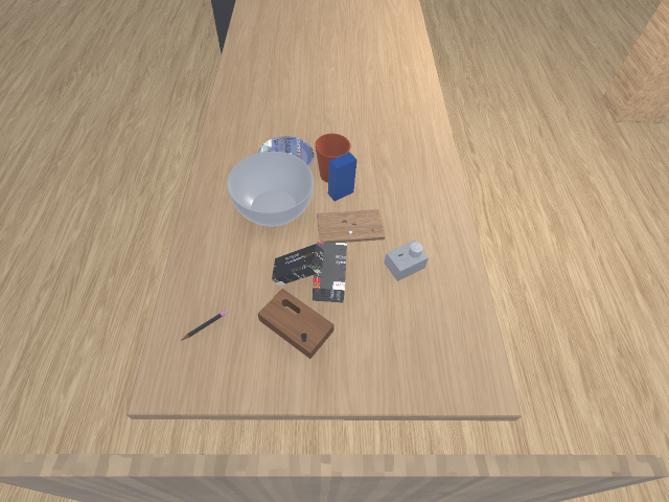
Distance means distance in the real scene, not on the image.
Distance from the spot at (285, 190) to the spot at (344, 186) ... 0.14 metres
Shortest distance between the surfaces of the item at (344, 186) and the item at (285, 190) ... 0.04 metres
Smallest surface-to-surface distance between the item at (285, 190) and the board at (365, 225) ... 0.03 metres
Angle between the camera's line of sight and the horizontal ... 55°
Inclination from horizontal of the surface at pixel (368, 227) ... 0°
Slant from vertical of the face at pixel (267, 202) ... 90°
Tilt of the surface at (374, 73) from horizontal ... 0°
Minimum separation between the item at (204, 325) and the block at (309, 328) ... 0.06 metres
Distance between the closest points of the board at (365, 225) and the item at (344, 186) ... 0.04 metres
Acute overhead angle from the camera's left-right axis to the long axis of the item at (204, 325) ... 39°
